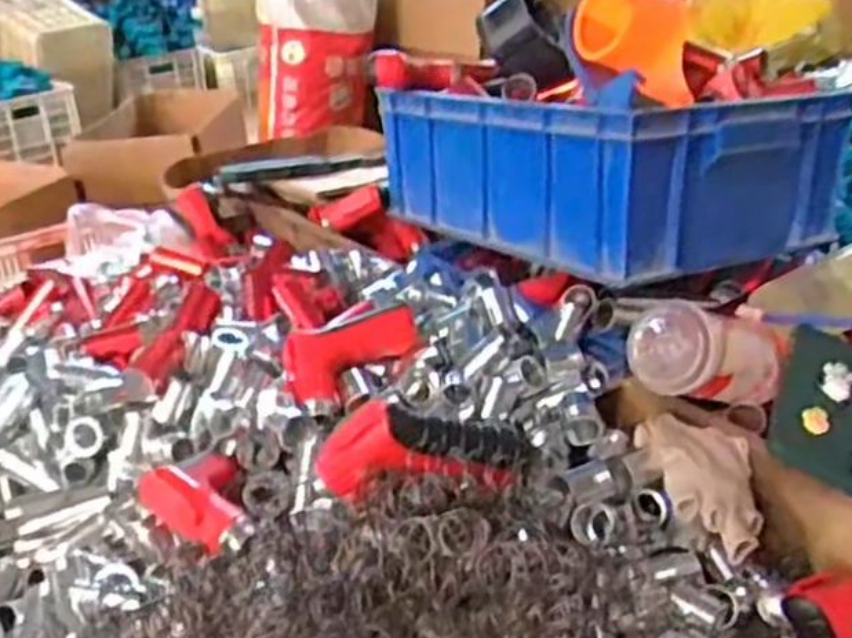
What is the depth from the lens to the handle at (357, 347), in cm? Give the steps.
Edge pixels: (285, 373), (420, 340)
Real span across the line of sight ≈ 11.4 cm
Apparent span = √((420 - 285)² + (373 - 340)²) = 139 px
Focal length ≈ 930 px
Distance from the camera = focal length × real span / apparent span = 930 × 11.4 / 139 = 76.3 cm
